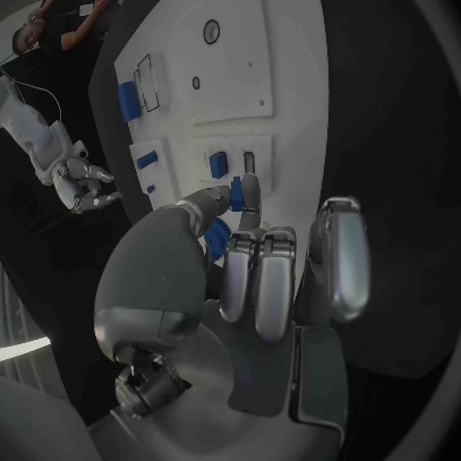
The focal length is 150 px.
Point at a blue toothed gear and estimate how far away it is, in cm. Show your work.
Pixel: (218, 236)
Edges: (208, 248), (228, 228)
Apparent span = sqrt((228 - 208)^2 + (248 - 228)^2) = 28 px
Physical span ≈ 4.8 cm
Depth = focal length * physical span / apparent span = 150 * 4.8 / 28 = 25.7 cm
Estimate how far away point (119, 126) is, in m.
0.36
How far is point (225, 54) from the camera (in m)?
0.12
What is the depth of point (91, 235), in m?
0.63
